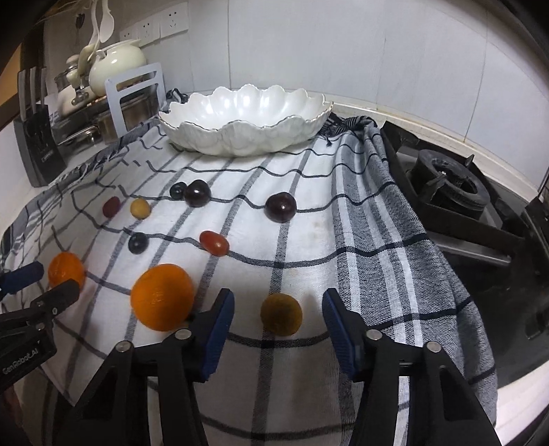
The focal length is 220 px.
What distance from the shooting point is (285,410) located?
0.291 feet

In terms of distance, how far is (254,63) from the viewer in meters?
0.386

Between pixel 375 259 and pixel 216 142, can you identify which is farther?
pixel 216 142

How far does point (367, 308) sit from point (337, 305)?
0.052 metres

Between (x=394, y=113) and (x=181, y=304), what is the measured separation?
20.41 inches

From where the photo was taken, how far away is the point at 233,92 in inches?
15.74

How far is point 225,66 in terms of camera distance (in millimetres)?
400

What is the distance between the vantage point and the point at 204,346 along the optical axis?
6.7 cm

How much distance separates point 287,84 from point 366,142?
0.853 ft

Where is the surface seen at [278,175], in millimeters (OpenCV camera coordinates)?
(5, -57, 255)

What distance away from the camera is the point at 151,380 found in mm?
95

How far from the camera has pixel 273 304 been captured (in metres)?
0.124

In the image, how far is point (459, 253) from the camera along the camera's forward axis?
0.523 feet

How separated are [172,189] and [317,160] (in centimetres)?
19.4

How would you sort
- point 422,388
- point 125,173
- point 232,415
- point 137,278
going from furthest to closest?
point 125,173 > point 137,278 > point 232,415 > point 422,388

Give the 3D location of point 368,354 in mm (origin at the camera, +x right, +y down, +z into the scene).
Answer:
(35, 48, 63)

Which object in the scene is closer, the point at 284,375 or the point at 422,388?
the point at 422,388

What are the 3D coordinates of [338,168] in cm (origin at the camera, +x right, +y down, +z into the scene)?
(7.5, -6.5, 24.0)

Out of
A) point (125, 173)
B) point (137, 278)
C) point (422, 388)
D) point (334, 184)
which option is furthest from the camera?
point (125, 173)

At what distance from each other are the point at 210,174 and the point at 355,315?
23.6 cm

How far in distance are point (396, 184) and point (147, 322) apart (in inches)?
9.24

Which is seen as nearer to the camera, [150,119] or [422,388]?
[422,388]

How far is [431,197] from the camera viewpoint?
16.5 cm
